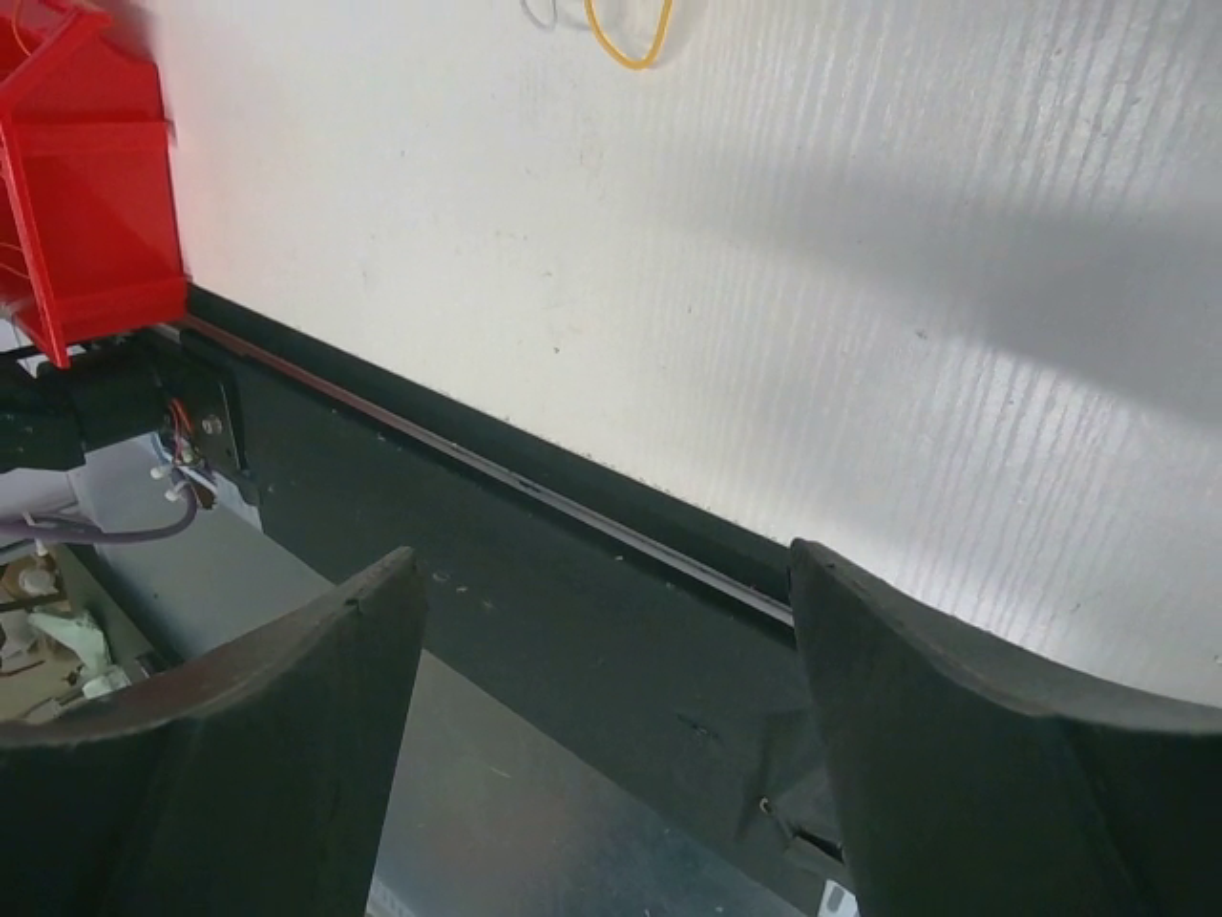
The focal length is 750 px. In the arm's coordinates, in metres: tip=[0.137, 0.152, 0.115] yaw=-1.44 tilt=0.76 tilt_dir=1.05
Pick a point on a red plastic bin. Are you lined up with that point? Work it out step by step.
Red plastic bin: pixel (90, 258)
Where the gripper would land if lowered vertically: (823, 402)
Offset right in the image ≈ -0.403 m
Offset up in the image ≈ 0.011 m
Image right, in the arm's axes = (cos(yaw), sin(yaw)) = (cos(-1.44), sin(-1.44)) = (0.130, -0.991)
Image up, in the arm's axes = (-sin(yaw), cos(yaw)) = (0.991, 0.130)
Move = offset right × image right + offset up × image up = -0.403 × (0.130, -0.991) + 0.011 × (0.991, 0.130) = (-0.041, 0.401) m
Goal = tip + move = (0.137, 0.152) + (-0.041, 0.401) = (0.096, 0.553) m
Distance to move = √((-0.041)² + 0.401²) = 0.403 m
Lined up (within 0.02 m)? 0.403 ≥ 0.02, so no
